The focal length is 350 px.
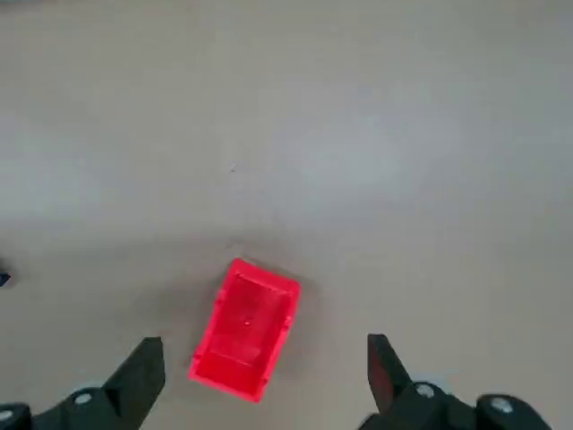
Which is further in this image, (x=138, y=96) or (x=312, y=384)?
(x=312, y=384)

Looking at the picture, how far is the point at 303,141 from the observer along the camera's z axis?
55.1 cm

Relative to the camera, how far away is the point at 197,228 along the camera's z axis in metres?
0.564

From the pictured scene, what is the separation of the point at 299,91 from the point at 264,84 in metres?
0.056

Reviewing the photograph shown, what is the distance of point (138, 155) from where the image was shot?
55.3 centimetres

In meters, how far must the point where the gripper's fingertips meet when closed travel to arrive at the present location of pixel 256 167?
0.423

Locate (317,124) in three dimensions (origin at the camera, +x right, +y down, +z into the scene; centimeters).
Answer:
(4.7, -14.6, 54.9)

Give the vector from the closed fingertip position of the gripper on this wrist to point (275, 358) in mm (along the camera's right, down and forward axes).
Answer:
(-9, 150, 342)

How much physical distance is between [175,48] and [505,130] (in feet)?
1.768

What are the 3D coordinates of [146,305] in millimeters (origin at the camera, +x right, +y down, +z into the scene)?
(-235, 147, 574)

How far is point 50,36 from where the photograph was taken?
53.8 cm

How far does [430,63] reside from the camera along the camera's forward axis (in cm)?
54.1

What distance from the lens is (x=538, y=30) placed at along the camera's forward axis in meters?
0.537

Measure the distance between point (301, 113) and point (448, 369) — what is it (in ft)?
1.616

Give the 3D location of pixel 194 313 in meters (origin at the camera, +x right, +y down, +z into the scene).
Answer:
(-0.155, 0.162, 0.576)

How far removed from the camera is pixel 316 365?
0.582 m

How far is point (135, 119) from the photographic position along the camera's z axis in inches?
21.58

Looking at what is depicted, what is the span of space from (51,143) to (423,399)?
64.1 centimetres

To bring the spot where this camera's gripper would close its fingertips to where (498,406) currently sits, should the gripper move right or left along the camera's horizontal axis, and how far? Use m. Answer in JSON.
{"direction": "right", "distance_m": 0.063}

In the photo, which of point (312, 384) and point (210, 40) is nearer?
point (210, 40)

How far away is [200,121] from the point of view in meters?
0.548

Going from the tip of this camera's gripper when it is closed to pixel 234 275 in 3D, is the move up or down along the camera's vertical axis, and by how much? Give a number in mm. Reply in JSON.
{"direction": "down", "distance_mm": 34}

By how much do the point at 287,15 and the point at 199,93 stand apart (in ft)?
0.602

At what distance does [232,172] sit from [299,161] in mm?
109
